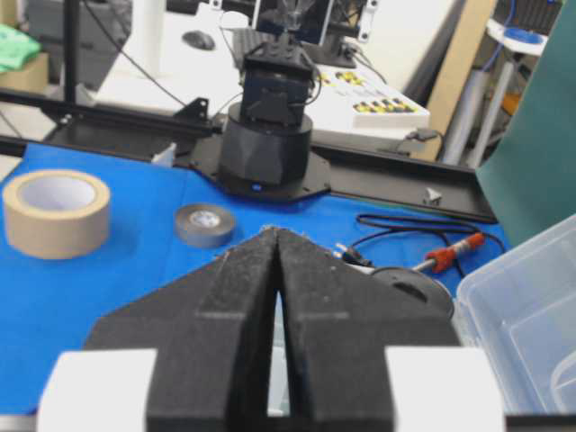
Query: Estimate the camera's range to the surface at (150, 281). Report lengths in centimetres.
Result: 60.9 centimetres
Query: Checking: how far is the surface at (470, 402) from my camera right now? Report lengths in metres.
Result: 0.078 metres
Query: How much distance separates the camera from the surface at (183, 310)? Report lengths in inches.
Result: 3.7 inches
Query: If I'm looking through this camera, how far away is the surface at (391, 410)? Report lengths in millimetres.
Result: 77 millimetres
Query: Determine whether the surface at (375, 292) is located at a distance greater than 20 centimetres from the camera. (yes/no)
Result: no
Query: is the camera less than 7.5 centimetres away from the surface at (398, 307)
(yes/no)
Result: no
